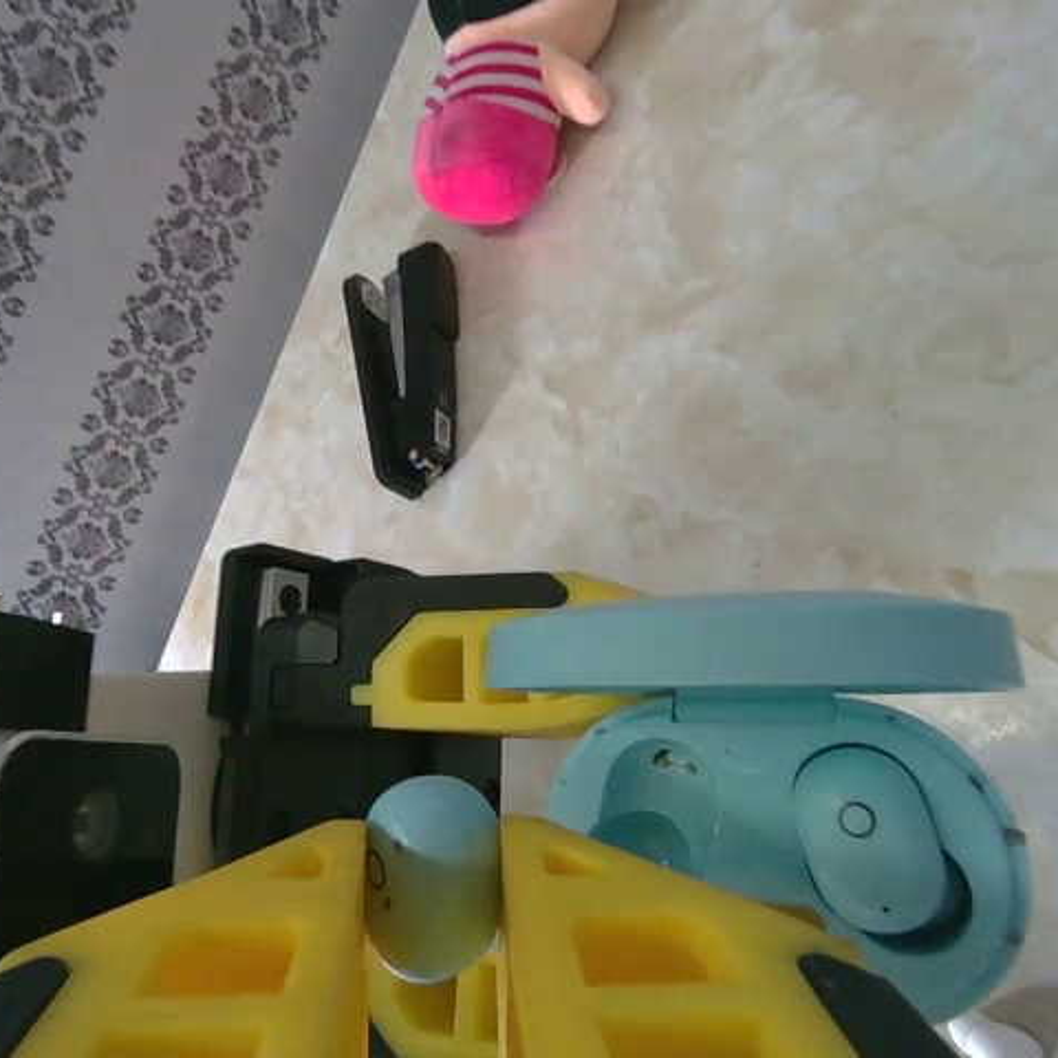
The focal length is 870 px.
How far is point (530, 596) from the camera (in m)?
0.139
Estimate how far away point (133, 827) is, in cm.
12.0
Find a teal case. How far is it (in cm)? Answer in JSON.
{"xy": [781, 787], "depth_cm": 11.1}
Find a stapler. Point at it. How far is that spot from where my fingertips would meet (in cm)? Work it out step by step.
Where the fingertips would meet: pixel (431, 865), depth ≈ 9.3 cm
Stapler: pixel (404, 320), depth ≈ 50.6 cm
Ahead = object depth - fingertip depth = 50.6 - 9.3 = 41.3 cm
Right of the fingertips ≈ -1.3 cm
Down from the fingertips ≈ -16.2 cm
Distance = sqrt(ahead^2 + right^2 + down^2) = sqrt(41.3^2 + (-1.3)^2 + (-16.2)^2) = 44.4 cm
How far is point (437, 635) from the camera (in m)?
0.142
